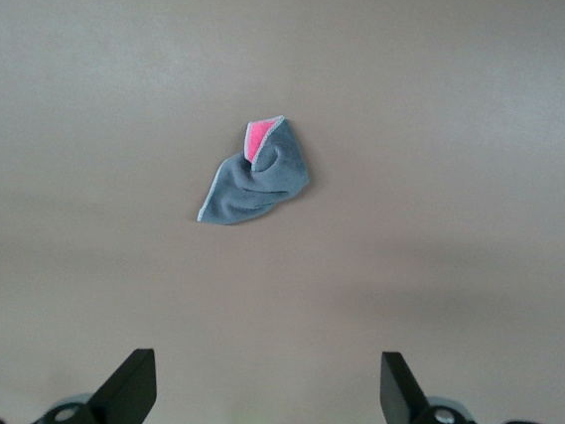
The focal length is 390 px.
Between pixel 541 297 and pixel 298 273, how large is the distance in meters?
0.397

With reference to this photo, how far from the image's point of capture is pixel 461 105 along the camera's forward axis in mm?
551

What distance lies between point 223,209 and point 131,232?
15.4 centimetres

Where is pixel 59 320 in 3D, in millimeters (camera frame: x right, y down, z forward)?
(-374, 182, 650)

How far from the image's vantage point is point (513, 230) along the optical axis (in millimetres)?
582

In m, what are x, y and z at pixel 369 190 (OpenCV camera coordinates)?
(0.133, -0.033, 0.582)

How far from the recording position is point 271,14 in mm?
544

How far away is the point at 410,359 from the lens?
2.070ft

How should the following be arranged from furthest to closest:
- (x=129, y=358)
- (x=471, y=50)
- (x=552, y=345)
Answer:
(x=552, y=345) → (x=471, y=50) → (x=129, y=358)

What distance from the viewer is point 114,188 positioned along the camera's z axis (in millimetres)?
602

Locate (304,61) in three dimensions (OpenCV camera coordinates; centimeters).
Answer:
(3.2, -21.7, 55.4)

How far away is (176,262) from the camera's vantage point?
621 mm

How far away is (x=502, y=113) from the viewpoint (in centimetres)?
55.0

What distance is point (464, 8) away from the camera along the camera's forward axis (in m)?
0.527

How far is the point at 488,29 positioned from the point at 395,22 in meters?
0.130

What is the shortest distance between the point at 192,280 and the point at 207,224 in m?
0.097

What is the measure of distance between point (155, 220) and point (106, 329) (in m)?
0.210

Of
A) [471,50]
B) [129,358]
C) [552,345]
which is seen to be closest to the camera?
[129,358]

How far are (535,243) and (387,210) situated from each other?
0.242 meters

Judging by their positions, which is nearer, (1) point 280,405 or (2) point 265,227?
(2) point 265,227

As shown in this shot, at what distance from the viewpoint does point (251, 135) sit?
0.561 m

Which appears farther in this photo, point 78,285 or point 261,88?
point 78,285

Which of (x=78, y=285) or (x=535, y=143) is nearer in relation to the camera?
(x=535, y=143)
